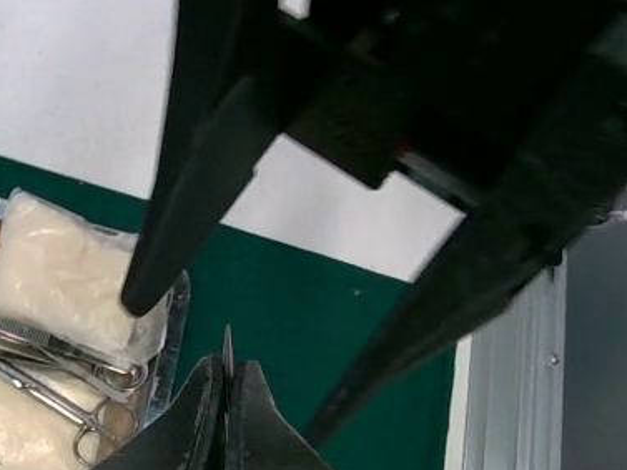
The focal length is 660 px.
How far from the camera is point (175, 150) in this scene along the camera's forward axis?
0.553 feet

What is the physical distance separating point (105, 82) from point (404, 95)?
377mm

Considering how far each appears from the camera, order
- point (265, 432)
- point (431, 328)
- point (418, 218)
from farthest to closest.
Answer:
point (418, 218) > point (431, 328) > point (265, 432)

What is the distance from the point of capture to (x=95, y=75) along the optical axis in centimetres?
49.2

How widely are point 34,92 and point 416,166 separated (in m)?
0.37

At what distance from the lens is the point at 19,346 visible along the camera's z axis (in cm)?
38.8

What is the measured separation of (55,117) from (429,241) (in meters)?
0.31

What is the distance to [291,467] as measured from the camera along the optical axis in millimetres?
82

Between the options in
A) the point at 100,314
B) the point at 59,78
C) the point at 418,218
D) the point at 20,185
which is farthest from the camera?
the point at 418,218

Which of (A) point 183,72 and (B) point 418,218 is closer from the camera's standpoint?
(A) point 183,72

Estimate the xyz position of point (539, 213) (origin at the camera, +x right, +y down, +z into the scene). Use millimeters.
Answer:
(46, -4, 140)

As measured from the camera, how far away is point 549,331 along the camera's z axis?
566mm

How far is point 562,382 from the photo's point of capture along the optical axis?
0.55 metres

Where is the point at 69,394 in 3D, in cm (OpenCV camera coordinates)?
(-15.5, 10.1, 39.7)

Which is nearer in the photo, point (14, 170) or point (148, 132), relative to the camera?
point (14, 170)

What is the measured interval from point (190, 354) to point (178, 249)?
0.884ft

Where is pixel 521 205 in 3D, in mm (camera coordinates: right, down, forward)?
(43, -6, 141)

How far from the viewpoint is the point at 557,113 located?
0.421 feet

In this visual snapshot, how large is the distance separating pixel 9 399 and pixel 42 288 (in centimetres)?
7.1

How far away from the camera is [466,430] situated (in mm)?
505

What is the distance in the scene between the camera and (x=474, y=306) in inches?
6.22

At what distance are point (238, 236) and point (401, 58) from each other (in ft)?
1.11

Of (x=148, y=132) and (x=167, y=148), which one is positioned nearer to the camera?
(x=167, y=148)
